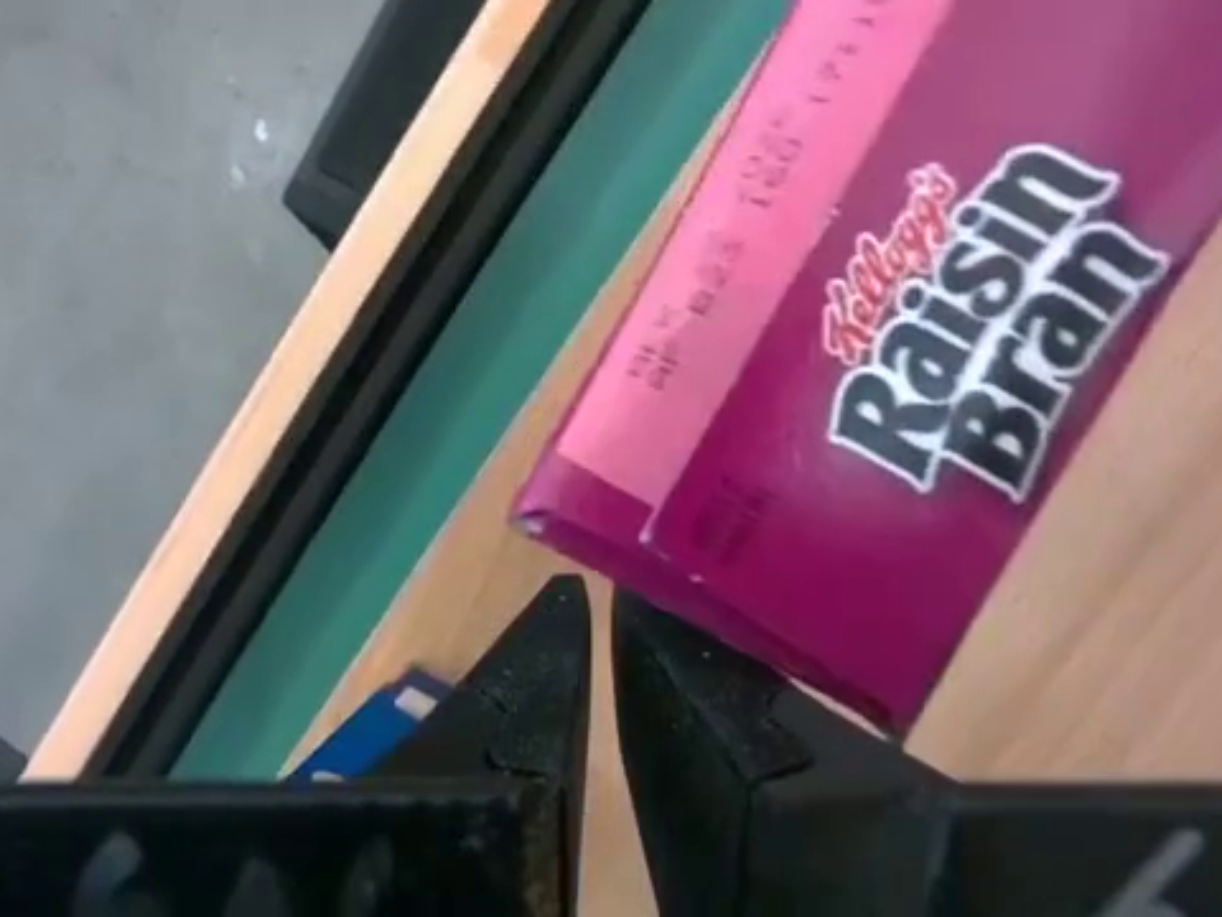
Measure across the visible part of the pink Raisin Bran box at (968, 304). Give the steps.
Actual size ≈ 2.6 cm
Edges: (831, 220), (1108, 391)
Size in pixels = sqrt((1108 - 831)^2 + (391 - 220)^2) = 326 px
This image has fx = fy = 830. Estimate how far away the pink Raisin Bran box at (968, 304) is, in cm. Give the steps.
Depth = focal length * actual size / size in pixels = 830 * 2.6 / 326 = 6.6 cm
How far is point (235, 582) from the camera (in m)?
0.241
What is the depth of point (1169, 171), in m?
0.064
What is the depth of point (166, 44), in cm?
109.3
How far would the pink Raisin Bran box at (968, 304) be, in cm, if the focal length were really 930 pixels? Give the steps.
Depth = focal length * actual size / size in pixels = 930 * 2.6 / 326 = 7.4 cm
